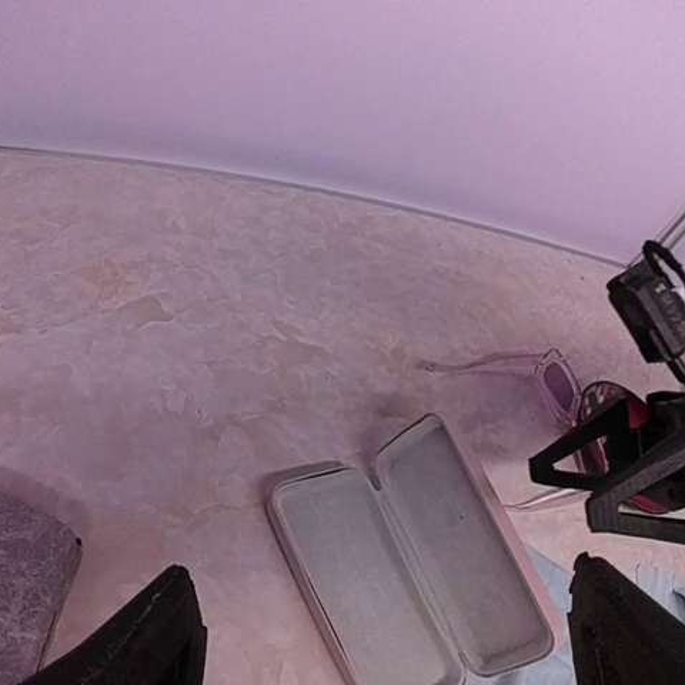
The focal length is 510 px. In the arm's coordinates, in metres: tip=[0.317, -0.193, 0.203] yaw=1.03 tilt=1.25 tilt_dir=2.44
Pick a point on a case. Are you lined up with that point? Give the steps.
Case: pixel (417, 578)
Spot straight below the gripper: (228, 668)
Error right in the picture ≈ 0.115 m
Error up in the picture ≈ 0.070 m
Picture right, in the arm's axes = (cos(yaw), sin(yaw)) = (cos(1.03), sin(1.03)) = (0.515, 0.857)
Picture up, in the arm's axes = (-sin(yaw), cos(yaw)) = (-0.857, 0.515)
Move = error right × picture right + error up × picture up = 0.115 × (0.515, 0.857) + 0.070 × (-0.857, 0.515) = (-0.001, 0.135) m
Target = tip + move = (0.317, -0.193) + (-0.001, 0.135) = (0.316, -0.058) m
Distance to move = √((-0.001)² + 0.135²) = 0.135 m
Lined up (within 0.02 m)? 0.135 ≥ 0.02, so no
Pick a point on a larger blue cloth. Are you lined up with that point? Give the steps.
Larger blue cloth: pixel (674, 591)
Spot straight below the gripper: (228, 668)
Error right in the picture ≈ 0.402 m
Error up in the picture ≈ 0.062 m
Picture right, in the arm's axes = (cos(yaw), sin(yaw)) = (cos(1.03), sin(1.03)) = (0.515, 0.857)
Picture up, in the arm's axes = (-sin(yaw), cos(yaw)) = (-0.857, 0.515)
Move = error right × picture right + error up × picture up = 0.402 × (0.515, 0.857) + 0.062 × (-0.857, 0.515) = (0.154, 0.376) m
Target = tip + move = (0.317, -0.193) + (0.154, 0.376) = (0.471, 0.183) m
Distance to move = √(0.154² + 0.376²) = 0.406 m
Lined up (within 0.02 m)? 0.406 ≥ 0.02, so no
